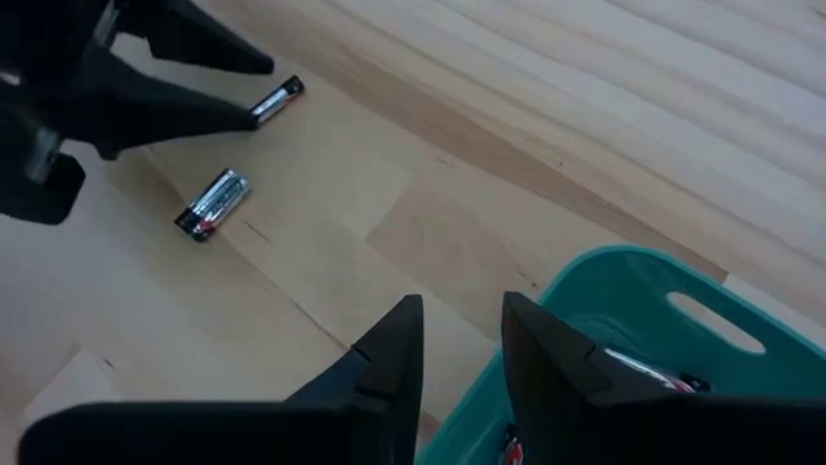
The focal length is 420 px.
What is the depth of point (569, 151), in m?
0.224
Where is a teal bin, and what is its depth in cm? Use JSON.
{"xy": [609, 289], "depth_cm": 17.0}
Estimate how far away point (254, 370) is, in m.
0.210
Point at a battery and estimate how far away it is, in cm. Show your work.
Pixel: (211, 207)
Endpoints: (187, 233), (239, 175)
Apparent span = sqrt((239 - 187)^2 + (233 - 175)^2) = 78 px
Physical span: about 4.3 cm
Depth = focal length * physical span / apparent span = 420 * 4.3 / 78 = 23.2 cm
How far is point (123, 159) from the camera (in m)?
0.269
